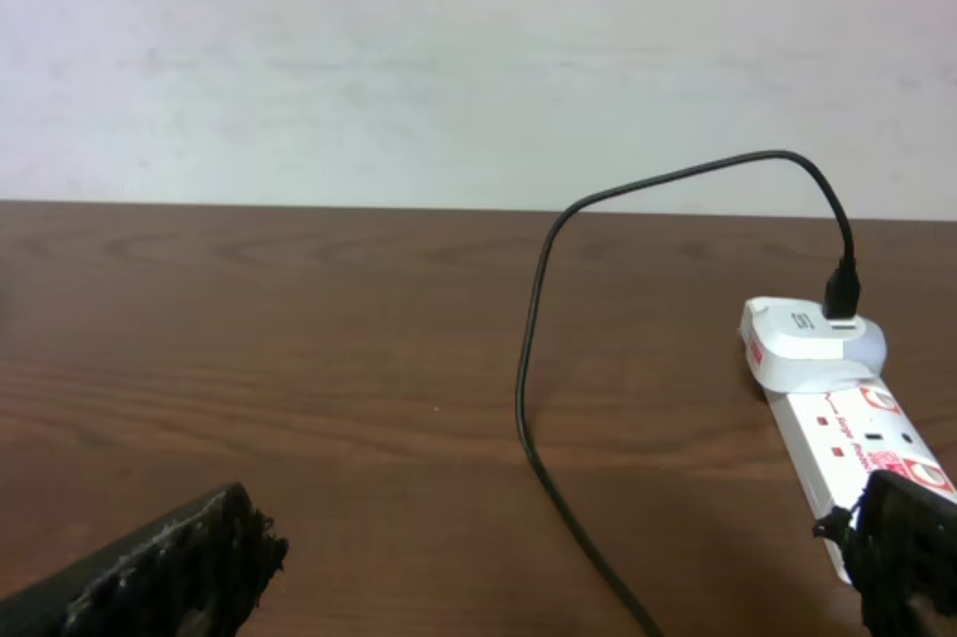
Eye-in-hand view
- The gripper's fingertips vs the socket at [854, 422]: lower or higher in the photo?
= lower
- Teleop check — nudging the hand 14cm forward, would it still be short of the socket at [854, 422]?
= yes
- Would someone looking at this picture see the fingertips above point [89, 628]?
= yes
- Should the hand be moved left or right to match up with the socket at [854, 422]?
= right
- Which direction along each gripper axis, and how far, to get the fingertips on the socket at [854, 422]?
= right 15.8cm, then down 10.5cm, then forward 18.5cm
